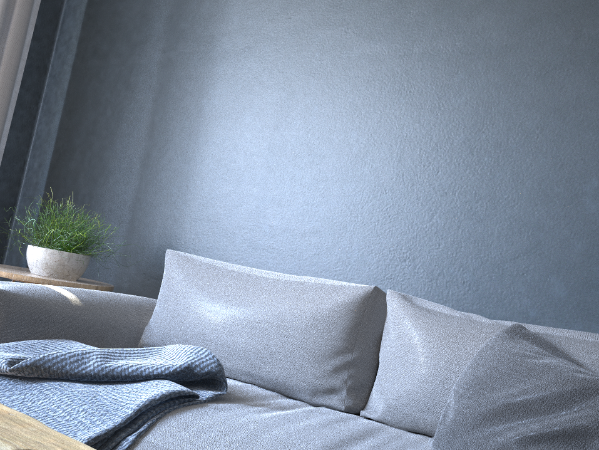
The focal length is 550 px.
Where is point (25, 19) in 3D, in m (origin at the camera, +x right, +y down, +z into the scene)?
(-1.35, -1.01, 2.78)

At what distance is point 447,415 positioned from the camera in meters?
1.26

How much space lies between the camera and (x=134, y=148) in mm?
2701

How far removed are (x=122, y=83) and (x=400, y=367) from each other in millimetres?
2086

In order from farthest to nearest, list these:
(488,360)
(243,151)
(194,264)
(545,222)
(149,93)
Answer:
(149,93) → (243,151) → (194,264) → (545,222) → (488,360)

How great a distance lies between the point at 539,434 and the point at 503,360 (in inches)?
8.9

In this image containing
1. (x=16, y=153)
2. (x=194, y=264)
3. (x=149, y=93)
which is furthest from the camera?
(x=16, y=153)

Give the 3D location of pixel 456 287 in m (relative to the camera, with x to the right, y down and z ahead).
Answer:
(0.52, 0.21, 1.84)

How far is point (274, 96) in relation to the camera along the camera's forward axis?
2.35 metres

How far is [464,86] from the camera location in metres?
1.96

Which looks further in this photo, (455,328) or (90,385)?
(455,328)

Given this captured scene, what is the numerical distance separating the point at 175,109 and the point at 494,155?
148 cm

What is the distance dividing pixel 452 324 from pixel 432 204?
562 mm

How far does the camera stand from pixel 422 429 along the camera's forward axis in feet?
4.74

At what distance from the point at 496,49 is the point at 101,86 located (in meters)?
1.97

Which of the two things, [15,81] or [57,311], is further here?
[15,81]

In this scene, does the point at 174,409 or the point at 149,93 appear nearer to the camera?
the point at 174,409

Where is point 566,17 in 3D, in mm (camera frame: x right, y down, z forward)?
(878, -679, 1833)

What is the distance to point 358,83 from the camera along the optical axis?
217 cm

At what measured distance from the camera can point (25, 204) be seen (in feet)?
9.93

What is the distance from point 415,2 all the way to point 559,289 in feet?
3.86

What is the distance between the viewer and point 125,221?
8.66ft

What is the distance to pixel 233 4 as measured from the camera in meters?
2.56
